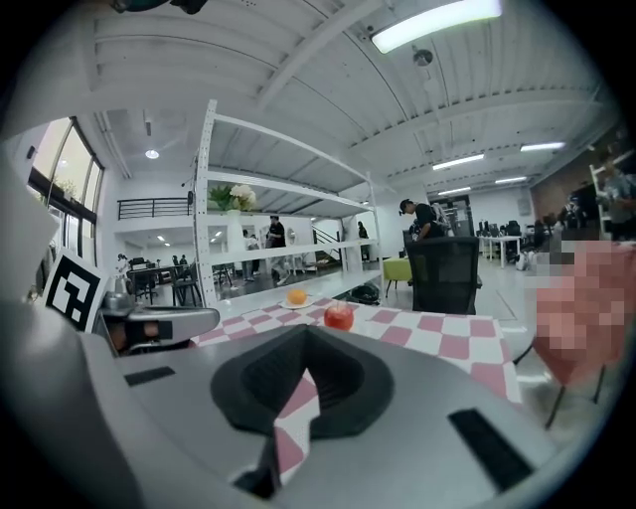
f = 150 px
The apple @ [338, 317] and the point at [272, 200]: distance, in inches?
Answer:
43.3 inches
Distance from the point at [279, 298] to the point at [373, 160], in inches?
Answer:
141.0 inches
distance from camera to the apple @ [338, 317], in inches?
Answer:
14.2 inches
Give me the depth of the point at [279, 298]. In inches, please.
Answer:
41.8 inches
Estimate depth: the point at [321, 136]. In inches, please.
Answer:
80.6 inches
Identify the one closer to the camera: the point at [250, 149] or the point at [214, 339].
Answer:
The point at [214, 339]
